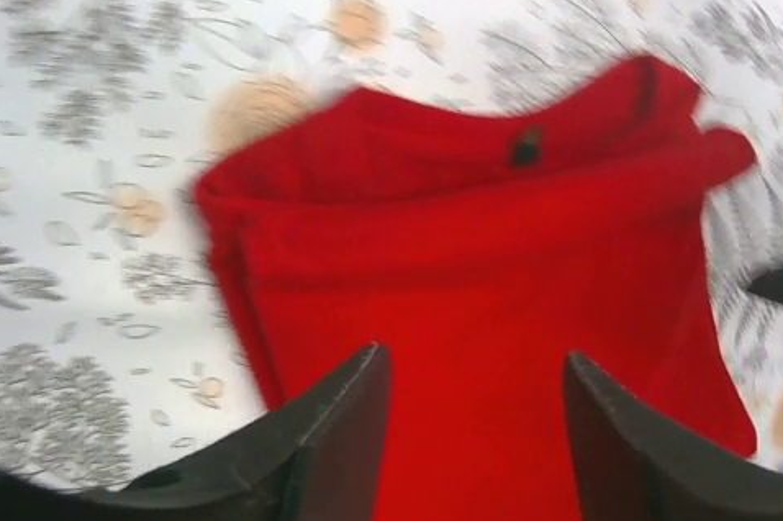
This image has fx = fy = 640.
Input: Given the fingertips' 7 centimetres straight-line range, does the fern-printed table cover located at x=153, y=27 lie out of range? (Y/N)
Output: Y
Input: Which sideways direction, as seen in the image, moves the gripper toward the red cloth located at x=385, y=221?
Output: Left
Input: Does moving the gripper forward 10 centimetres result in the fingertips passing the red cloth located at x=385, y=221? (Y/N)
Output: Y
